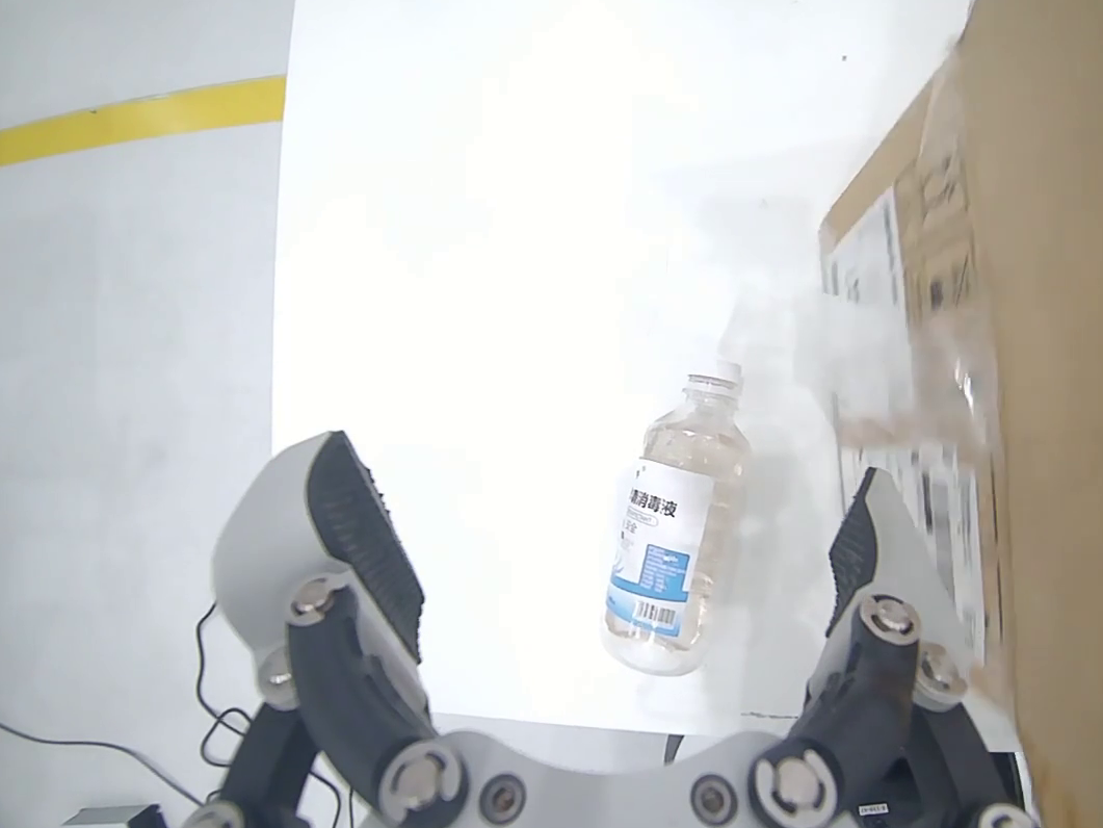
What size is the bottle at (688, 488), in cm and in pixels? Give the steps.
True span ≈ 17.9 cm
Edges: (644, 671), (719, 362)
Apparent span = √((719 − 644)² + (671 − 362)²) = 318 px
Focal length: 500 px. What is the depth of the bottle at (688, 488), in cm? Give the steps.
Depth = focal length × true span ÷ apparent span = 500 × 17.9 ÷ 318 = 28.1 cm
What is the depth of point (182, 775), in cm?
103.2
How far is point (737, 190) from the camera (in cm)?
32.8
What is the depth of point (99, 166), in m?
1.054
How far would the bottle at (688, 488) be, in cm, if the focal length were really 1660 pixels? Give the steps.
Depth = focal length × true span ÷ apparent span = 1660 × 17.9 ÷ 318 = 93.4 cm
